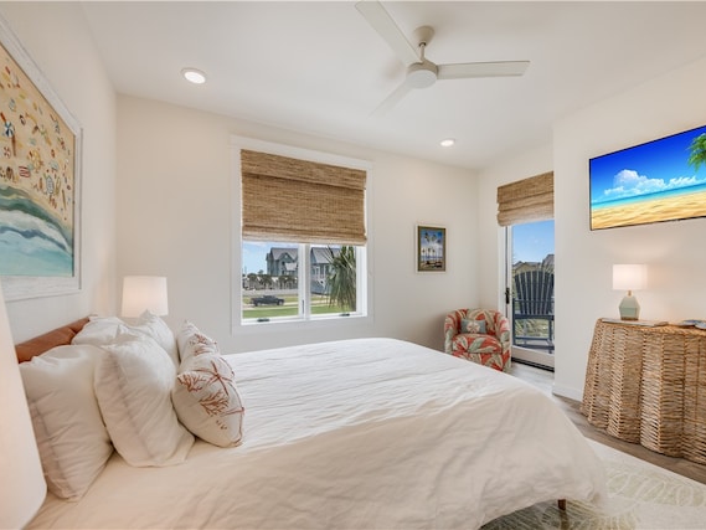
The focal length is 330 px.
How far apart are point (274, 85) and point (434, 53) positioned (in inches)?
50.8

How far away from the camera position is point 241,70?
2540 millimetres

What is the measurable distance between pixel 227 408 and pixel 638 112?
12.3 ft

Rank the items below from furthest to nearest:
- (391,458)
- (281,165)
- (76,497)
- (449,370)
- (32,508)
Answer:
(281,165) > (449,370) > (391,458) > (76,497) > (32,508)

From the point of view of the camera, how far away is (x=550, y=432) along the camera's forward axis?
157 centimetres

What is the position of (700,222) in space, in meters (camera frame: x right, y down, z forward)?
(2.61, -0.32, 2.45)

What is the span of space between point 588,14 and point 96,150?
10.7 feet

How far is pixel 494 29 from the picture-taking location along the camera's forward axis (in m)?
2.10

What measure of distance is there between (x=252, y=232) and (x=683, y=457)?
12.5ft

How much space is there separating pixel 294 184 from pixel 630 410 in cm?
354

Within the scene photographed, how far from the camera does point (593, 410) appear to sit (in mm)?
2755

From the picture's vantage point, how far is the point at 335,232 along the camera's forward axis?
3774 mm

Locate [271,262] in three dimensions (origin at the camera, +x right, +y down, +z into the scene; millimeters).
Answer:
(-889, -28, 3609)

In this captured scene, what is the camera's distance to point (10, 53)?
3.85ft

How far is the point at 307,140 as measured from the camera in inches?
144

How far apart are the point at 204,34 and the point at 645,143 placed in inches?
136

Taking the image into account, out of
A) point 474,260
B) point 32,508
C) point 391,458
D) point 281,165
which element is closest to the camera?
point 32,508

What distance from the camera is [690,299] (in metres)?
2.51

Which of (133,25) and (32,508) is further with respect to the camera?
(133,25)

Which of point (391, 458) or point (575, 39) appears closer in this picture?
point (391, 458)

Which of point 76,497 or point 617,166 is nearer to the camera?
point 76,497

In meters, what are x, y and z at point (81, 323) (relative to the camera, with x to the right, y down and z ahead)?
(-1.41, 0.30, 1.73)

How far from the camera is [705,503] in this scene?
69.7 inches
